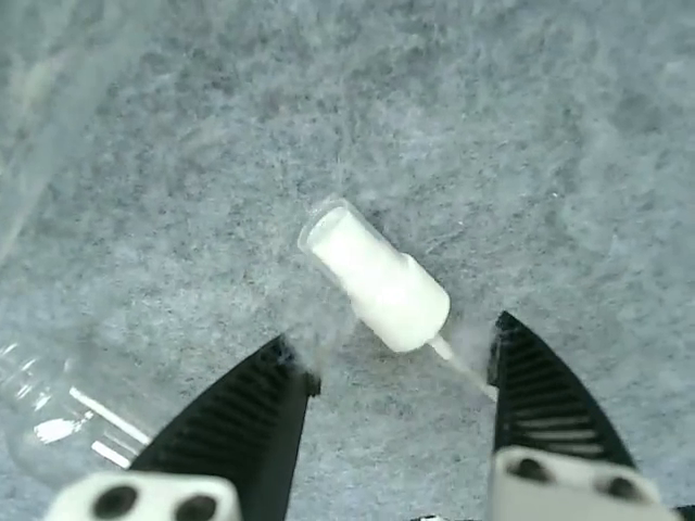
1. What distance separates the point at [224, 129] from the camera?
It's roughly 117 mm from the lens.
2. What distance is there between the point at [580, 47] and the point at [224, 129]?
About 82 mm apart.
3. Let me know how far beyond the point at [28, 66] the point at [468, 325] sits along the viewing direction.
I'd say 51 mm.
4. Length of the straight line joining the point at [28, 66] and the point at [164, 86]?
It comes to 29 mm.
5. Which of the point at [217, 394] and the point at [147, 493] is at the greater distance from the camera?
It would be the point at [217, 394].
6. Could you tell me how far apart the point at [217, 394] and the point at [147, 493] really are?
~29 mm
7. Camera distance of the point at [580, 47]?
It's 106 mm away.
